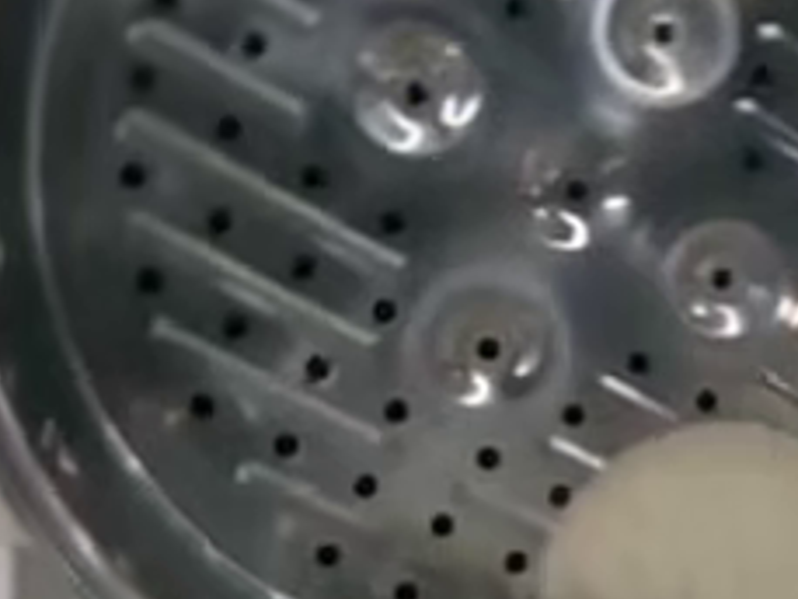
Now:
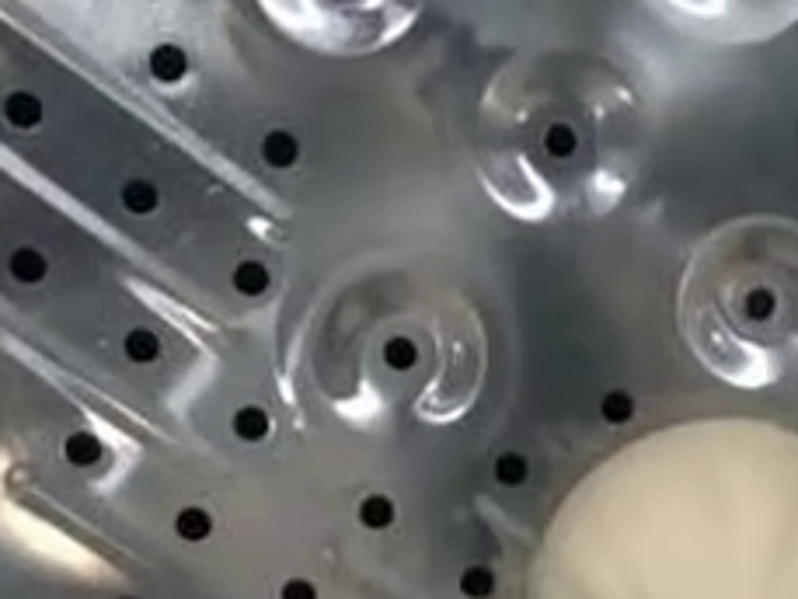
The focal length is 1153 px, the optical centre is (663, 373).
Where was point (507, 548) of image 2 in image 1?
[579, 472]
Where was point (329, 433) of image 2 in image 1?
[448, 410]
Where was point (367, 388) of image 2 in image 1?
[470, 375]
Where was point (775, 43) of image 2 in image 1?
[709, 105]
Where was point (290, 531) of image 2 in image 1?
[431, 480]
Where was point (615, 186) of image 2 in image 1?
[617, 215]
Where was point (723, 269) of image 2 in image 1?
[696, 260]
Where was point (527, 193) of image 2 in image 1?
[561, 228]
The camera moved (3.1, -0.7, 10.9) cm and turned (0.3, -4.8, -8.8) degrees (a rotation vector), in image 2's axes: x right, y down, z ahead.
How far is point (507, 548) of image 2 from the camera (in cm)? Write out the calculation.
Match in image 1: (579, 472)
Lens distortion: small
Without the rotation = (579, 472) rotated by (-0.3, 4.8, 8.8) degrees = (661, 471)
Disparity in x = 661 - 507 = 154 px
Pixels from centre = 661 - 663 = -2 px
Depth = (focal length * move right - pixels from centre * move ahead) / disparity = (1153 * 3.1 - (-2) * 10.9) / 154 = (3574.3 - (-21.8)) / 154 = 3596.1 / 154 = 23.4 cm
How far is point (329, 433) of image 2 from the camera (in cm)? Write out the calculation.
Match in image 1: (448, 410)
Lens distortion: small
Without the rotation = (448, 410) rotated by (-0.3, 4.8, 8.8) degrees = (543, 390)
Disparity in x = 543 - 329 = 214 px
Pixels from centre = 543 - 663 = -120 px
Depth = (focal length * move right - pixels from centre * move ahead) / disparity = (1153 * 3.1 - (-120) * 10.9) / 214 = (3574.3 - (-1308)) / 214 = 4882.3 / 214 = 22.8 cm
